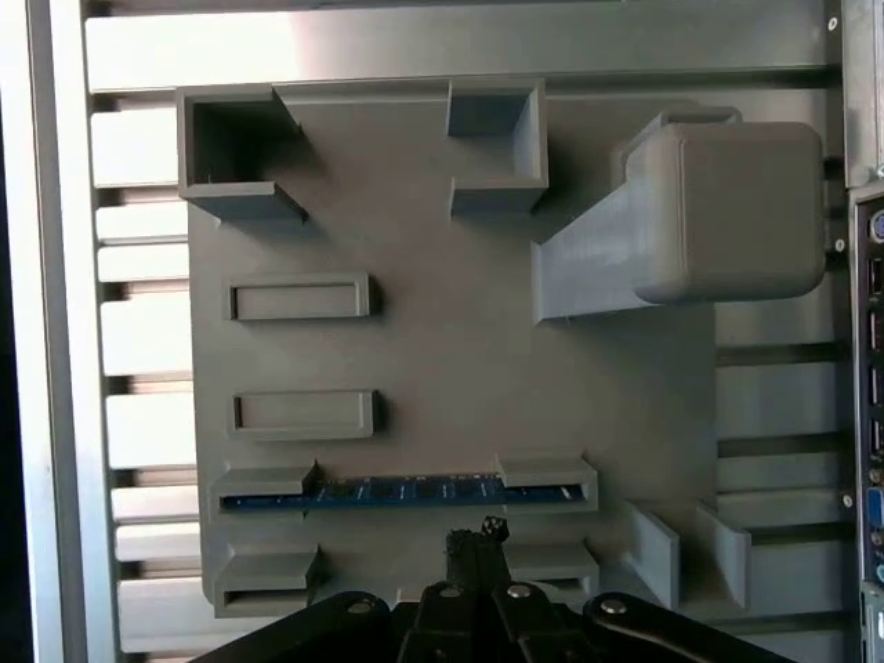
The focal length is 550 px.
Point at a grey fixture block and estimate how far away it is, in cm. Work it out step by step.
Location: (235, 127)
Opposite edges: (239, 86), (242, 219)
Span in the image = sqrt((242 - 239)^2 + (219 - 86)^2) = 133 px
Actual span: about 4.7 cm
Distance from the camera = focal length * actual span / span in the image = 550 * 4.7 / 133 = 19.4 cm
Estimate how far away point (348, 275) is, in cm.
21.1
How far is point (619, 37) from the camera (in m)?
0.23
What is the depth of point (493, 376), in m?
0.23
